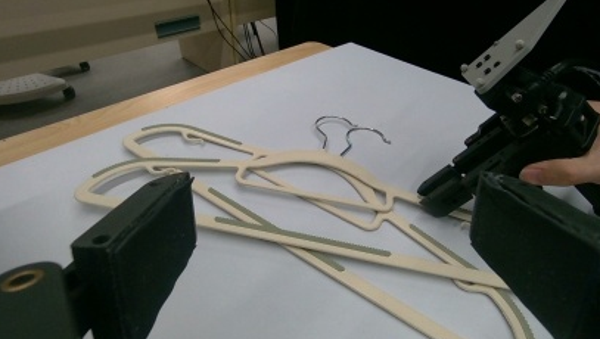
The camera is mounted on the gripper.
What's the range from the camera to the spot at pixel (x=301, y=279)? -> 24.5 cm
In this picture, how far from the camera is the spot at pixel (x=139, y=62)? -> 197.6 cm
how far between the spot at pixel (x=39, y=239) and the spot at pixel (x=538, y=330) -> 38.7 cm
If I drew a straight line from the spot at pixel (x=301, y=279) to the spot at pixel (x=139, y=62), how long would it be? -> 213.5 cm
